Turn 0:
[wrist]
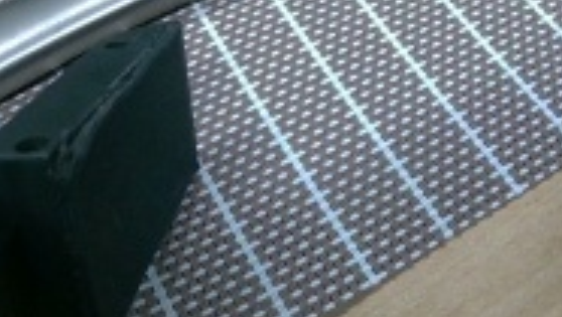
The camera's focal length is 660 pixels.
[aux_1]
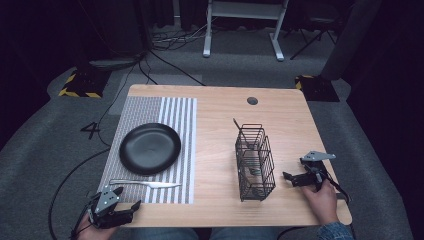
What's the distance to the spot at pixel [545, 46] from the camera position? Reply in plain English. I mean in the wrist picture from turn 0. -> Somewhere near 10.6 centimetres.
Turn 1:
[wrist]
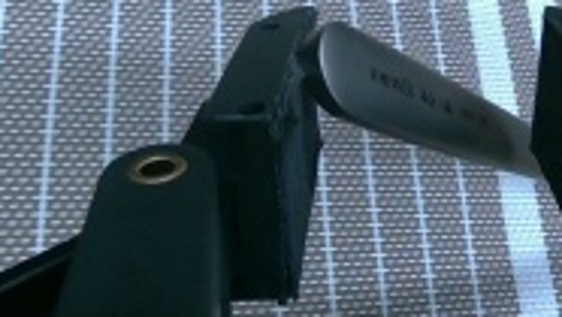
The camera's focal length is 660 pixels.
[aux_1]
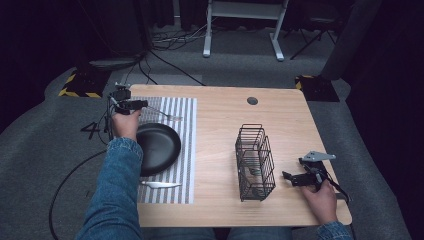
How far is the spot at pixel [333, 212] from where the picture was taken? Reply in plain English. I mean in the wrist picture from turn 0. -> Looks like 9.8 centimetres.
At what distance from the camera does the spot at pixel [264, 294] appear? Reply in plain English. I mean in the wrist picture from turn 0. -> Looks like 9.5 centimetres.
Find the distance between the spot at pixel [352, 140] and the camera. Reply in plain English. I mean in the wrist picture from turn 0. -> 10.3 centimetres.
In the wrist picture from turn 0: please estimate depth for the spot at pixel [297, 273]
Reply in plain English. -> It's 9.5 centimetres away.
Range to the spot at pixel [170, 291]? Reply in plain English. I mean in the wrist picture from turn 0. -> That's 9.7 centimetres.
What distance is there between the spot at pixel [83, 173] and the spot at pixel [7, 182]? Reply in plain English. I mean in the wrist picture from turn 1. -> About 1.5 centimetres, straight-line.
